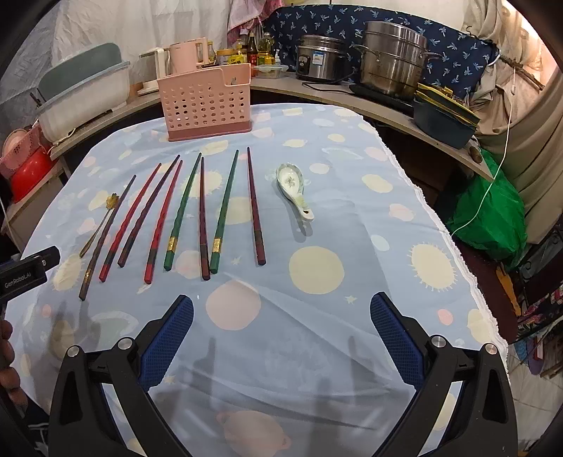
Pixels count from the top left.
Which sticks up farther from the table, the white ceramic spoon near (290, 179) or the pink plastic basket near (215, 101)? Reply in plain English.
The pink plastic basket is taller.
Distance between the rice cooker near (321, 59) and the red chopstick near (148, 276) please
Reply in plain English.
Estimated: 1.083 metres.
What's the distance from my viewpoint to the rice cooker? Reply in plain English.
It's 0.756 metres away.
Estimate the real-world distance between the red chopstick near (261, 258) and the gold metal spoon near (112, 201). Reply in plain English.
It's about 0.266 metres.
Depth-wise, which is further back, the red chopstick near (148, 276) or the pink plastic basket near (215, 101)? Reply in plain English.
The pink plastic basket is farther.
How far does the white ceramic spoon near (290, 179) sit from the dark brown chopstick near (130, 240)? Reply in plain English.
Straight line: 0.222 metres.
